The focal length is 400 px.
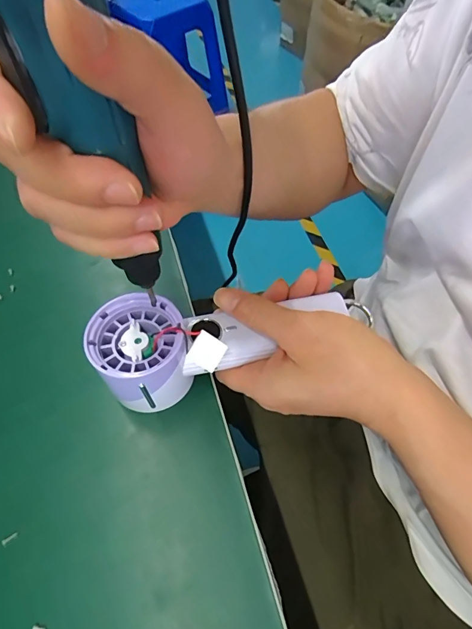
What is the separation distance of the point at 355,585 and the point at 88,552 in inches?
9.02

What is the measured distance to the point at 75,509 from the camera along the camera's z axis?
0.248 metres

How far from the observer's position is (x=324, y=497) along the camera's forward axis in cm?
36.4

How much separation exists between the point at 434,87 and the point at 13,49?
26.0cm

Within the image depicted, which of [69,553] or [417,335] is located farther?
[417,335]

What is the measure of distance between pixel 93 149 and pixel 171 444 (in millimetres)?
191

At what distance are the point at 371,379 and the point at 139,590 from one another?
18.0 cm

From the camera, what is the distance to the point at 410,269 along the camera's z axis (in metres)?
0.375

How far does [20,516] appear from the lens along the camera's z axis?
0.799 ft

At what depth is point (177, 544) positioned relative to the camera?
0.234m

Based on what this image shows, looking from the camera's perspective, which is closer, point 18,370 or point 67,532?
point 67,532

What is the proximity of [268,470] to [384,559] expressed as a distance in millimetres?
124

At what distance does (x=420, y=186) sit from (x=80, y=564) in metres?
0.347

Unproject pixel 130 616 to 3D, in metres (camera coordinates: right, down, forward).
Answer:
(-0.059, 0.169, 0.215)

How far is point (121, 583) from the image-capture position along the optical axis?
0.739 feet

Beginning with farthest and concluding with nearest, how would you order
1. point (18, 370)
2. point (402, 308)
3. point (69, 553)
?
1. point (402, 308)
2. point (18, 370)
3. point (69, 553)

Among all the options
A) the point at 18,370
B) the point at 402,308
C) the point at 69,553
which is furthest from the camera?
the point at 402,308

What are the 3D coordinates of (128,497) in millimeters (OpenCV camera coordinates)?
(-70, 119, 253)

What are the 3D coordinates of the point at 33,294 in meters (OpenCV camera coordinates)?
(-0.177, -0.017, 0.347)

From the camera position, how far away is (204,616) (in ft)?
0.693

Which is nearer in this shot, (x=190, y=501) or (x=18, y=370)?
(x=190, y=501)

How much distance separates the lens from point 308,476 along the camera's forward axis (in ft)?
1.225

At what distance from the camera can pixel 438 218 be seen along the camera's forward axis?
28.2 centimetres
